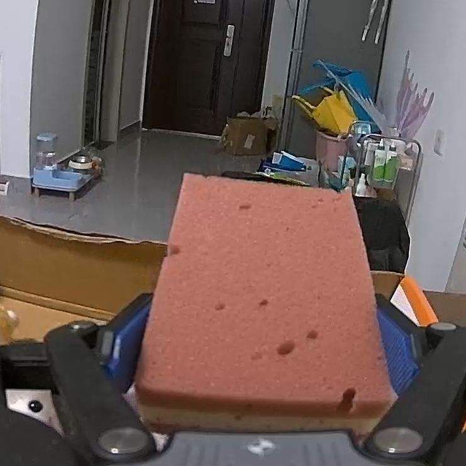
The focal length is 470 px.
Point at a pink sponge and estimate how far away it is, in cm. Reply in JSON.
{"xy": [263, 336], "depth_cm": 11.7}
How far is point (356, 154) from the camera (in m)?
1.91
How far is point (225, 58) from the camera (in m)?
4.44
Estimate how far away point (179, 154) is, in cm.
388.1
